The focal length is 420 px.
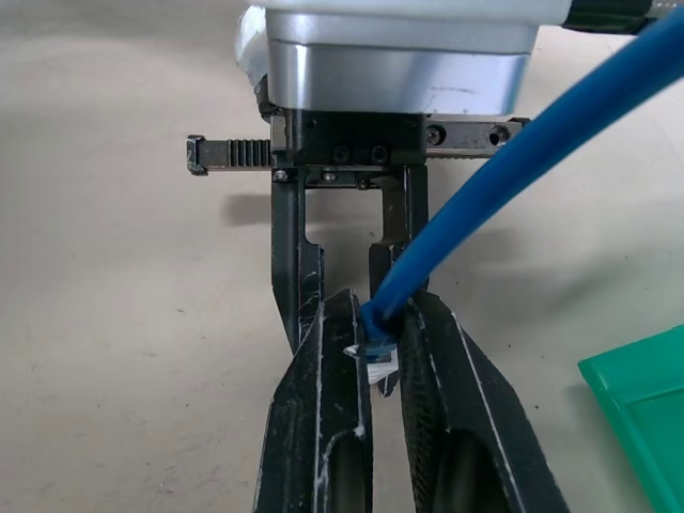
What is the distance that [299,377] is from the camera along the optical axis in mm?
67

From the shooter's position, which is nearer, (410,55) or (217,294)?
(410,55)

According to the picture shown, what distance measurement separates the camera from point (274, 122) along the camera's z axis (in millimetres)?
113

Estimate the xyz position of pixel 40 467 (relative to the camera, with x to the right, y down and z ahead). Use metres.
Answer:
(-0.084, 0.060, 0.118)

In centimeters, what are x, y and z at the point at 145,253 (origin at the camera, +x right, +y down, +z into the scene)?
(-6.6, -0.1, 14.5)

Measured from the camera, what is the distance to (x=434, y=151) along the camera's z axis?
127mm

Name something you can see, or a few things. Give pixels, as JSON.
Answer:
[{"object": "blue cable", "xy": [503, 182]}]

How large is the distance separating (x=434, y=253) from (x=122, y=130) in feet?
0.480

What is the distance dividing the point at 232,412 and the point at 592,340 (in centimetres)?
12.2

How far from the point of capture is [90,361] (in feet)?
0.426

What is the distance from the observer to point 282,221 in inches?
4.65

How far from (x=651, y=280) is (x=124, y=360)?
0.188 m

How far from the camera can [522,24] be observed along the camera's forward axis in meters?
0.075

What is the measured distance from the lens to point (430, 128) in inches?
4.81

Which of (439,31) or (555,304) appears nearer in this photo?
(439,31)

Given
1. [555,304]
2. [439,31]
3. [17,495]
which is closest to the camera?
[439,31]

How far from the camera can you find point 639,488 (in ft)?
0.407

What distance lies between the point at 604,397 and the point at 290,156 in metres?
0.120
